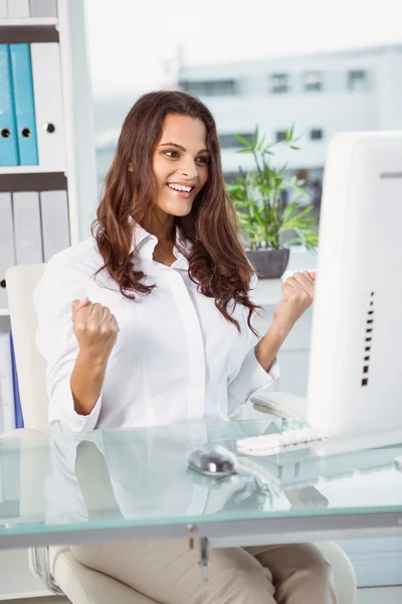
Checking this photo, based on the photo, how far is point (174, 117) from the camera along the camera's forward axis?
6.17 feet

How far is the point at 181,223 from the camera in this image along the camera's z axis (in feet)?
6.59

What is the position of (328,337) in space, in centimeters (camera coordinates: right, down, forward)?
(16, 5, 113)

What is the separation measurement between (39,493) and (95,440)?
0.83ft

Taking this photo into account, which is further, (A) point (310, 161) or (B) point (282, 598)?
(A) point (310, 161)

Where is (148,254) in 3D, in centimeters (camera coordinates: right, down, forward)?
(-11, -10, 187)

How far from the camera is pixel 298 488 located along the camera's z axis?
44.4 inches

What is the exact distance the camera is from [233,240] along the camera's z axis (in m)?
2.05

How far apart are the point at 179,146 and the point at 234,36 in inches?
56.2

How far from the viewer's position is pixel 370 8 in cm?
316

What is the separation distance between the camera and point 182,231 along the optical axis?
2.00 meters

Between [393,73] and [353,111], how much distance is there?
0.20 m

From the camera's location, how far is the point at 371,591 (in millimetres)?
2635

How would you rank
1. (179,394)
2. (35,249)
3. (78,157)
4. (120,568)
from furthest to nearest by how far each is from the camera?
(78,157) > (35,249) > (179,394) > (120,568)

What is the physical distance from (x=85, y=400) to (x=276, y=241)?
1.34 meters

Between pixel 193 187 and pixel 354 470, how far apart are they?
2.87ft

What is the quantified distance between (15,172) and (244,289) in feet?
2.99

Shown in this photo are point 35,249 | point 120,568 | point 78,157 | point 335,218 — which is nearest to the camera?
point 335,218

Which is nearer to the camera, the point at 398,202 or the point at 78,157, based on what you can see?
the point at 398,202

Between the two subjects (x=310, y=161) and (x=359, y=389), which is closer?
(x=359, y=389)

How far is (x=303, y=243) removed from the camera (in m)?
3.09

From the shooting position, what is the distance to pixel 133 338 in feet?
5.80

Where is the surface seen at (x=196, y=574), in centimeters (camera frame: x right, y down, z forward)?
(-1, 41, 132)
